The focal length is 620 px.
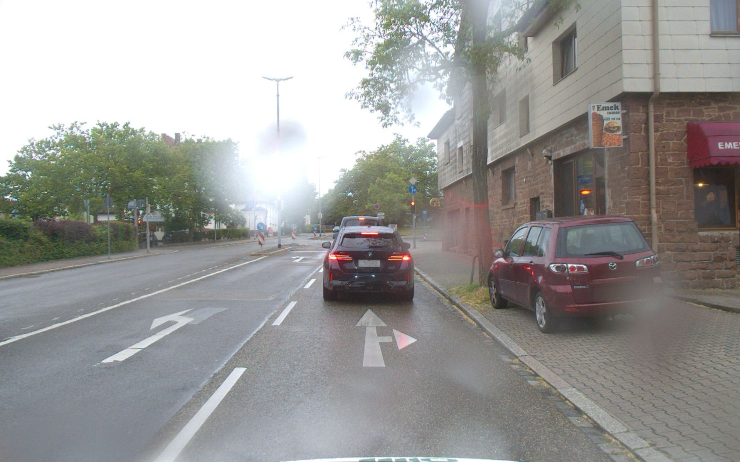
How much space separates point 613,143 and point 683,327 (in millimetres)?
5360

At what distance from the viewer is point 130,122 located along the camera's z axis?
63.3 meters

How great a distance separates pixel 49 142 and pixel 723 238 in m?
61.9

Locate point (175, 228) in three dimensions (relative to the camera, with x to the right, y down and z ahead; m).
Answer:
(-20.56, 0.13, 63.86)

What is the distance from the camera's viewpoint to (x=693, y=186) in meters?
12.6

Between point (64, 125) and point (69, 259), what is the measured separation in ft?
111

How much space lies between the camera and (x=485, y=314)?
1025 cm

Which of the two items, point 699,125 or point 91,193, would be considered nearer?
point 699,125

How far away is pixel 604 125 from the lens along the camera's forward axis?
12.6 metres

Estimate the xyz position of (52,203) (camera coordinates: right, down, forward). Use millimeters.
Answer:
(-29547, -2050, 56854)

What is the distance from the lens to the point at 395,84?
1564cm

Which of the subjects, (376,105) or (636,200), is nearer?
(636,200)

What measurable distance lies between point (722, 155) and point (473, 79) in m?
5.04

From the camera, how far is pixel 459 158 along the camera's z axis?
94.4 ft

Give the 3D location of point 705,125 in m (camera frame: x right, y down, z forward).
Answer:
(6.45, -1.91, 12.20)

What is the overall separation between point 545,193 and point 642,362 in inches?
455

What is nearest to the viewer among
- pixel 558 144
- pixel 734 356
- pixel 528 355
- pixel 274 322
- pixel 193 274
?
pixel 734 356

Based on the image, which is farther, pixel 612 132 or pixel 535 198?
pixel 535 198

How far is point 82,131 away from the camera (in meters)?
59.3

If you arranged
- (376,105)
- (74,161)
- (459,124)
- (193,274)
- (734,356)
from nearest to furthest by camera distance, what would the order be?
(734,356), (376,105), (193,274), (459,124), (74,161)

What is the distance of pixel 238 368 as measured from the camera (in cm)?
665

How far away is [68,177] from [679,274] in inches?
2273

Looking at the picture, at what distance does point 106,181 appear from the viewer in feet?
210
